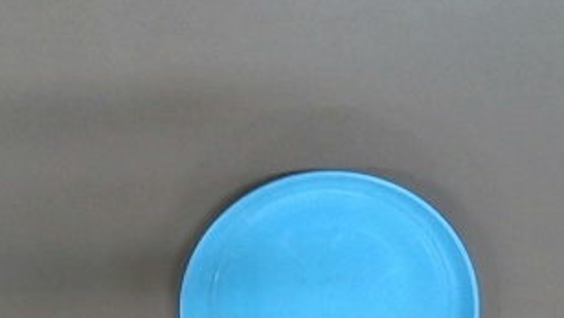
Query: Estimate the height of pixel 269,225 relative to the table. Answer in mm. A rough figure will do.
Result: 0
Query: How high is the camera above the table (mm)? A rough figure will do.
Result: 457
